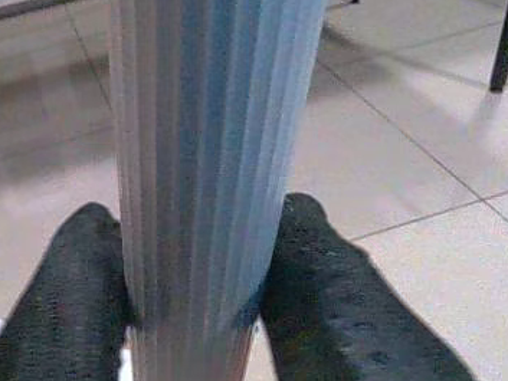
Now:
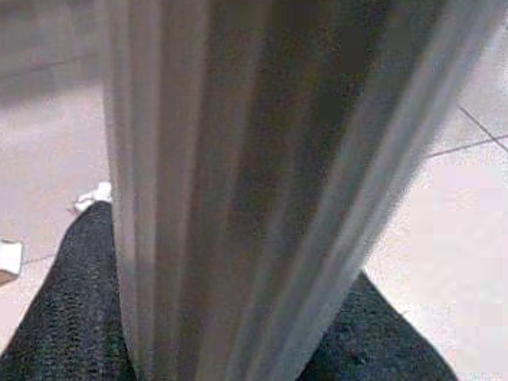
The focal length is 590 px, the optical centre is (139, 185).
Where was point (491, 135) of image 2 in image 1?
[479, 196]
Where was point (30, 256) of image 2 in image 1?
hidden
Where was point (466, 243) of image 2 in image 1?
[461, 306]
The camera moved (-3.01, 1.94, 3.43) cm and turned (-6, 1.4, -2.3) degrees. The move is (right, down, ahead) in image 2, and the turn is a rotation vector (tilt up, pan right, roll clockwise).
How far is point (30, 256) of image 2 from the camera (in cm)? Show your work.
Match in image 1: hidden, so can't triangulate
Estimated depth ~ 91.8 cm
